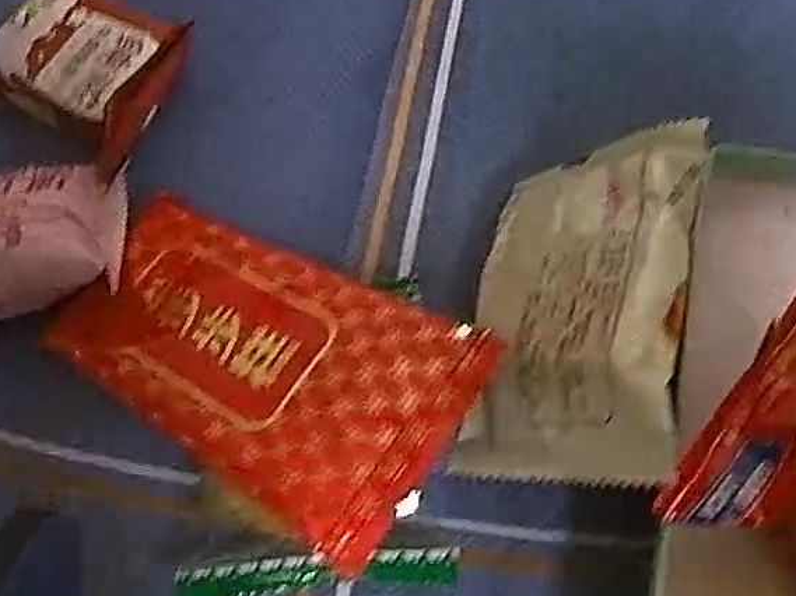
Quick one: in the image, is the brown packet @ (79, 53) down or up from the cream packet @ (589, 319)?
Up.
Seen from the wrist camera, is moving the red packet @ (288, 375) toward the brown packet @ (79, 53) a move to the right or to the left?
Left.
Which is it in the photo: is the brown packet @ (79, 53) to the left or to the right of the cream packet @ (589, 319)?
Left.
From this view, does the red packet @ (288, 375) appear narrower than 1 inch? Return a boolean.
False
